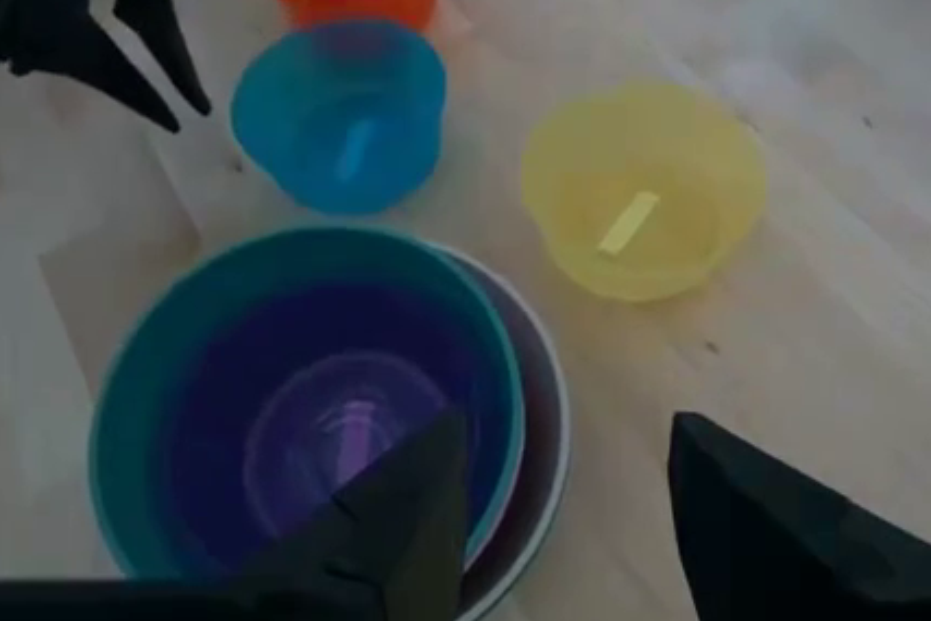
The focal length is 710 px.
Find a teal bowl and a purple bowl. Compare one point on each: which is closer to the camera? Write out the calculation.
Teal bowl: at (147, 419), depth ≈ 26.1 cm
Purple bowl: at (334, 419), depth ≈ 30.2 cm
Compare the depths: 26.1 < 30.2
Answer: teal bowl
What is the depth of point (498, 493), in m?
0.234
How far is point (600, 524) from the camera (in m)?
0.317
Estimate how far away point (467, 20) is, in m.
0.470
